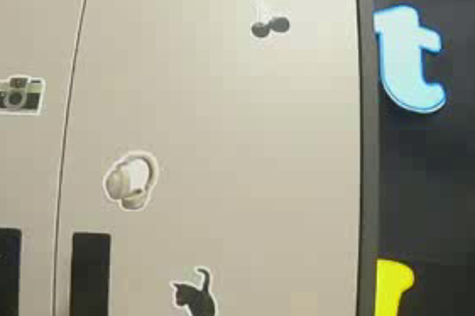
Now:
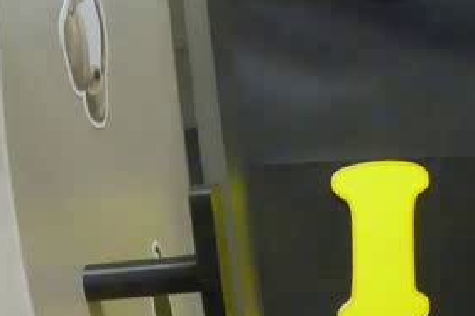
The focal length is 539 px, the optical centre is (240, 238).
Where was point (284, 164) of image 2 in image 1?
hidden
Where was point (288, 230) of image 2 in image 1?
hidden
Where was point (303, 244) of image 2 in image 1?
out of view
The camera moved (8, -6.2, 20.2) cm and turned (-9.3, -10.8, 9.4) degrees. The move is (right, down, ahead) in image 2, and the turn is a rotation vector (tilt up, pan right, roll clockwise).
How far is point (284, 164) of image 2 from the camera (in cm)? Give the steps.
In image 1: hidden, so can't triangulate
Estimated depth ≈ 80.3 cm
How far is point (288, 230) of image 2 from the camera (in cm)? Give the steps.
In image 1: hidden, so can't triangulate
Estimated depth ≈ 81.5 cm
